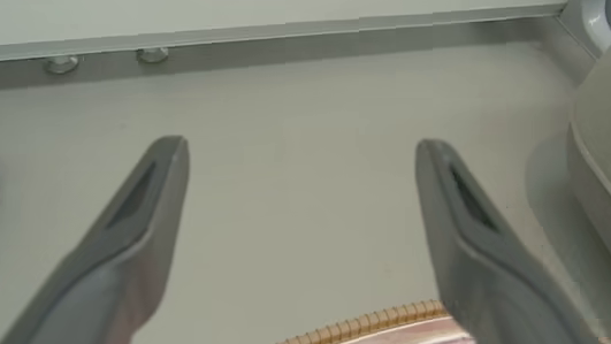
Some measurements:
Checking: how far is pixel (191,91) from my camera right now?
Estimated at 65.7 centimeters.
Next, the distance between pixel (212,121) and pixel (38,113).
roughly 19.1 centimeters
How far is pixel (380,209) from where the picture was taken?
59.1 centimeters or so.
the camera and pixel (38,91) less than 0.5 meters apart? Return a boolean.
false
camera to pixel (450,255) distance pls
About 8.7 centimeters from the camera.
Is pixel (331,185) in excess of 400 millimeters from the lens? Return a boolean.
true
